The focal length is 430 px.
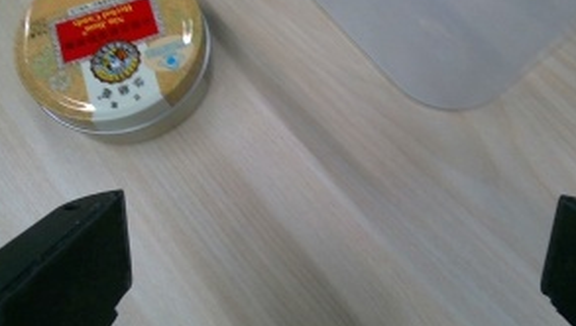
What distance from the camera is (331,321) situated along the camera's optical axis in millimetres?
149

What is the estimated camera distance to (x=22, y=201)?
0.537 ft

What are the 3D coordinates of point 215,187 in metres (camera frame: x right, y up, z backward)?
(-0.028, -0.010, -0.164)

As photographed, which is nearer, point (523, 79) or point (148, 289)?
point (148, 289)

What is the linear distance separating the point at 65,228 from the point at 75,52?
107 millimetres

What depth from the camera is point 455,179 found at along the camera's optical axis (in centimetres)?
16.4

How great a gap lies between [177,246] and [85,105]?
6.0 centimetres

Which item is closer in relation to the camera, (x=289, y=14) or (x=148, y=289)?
(x=148, y=289)

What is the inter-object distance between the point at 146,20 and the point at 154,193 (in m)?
0.065

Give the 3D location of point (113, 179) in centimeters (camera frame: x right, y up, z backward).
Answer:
(-6.8, -0.7, -16.6)

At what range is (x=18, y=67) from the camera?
0.154 m

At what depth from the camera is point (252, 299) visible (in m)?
0.152

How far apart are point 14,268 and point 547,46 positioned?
203mm

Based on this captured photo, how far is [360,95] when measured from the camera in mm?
175

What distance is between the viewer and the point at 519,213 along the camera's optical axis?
0.160 m

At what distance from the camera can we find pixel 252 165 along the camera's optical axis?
0.167 m

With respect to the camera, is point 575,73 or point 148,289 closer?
point 148,289

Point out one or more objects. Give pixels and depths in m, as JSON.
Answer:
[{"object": "tin", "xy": [113, 48], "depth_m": 0.157}]
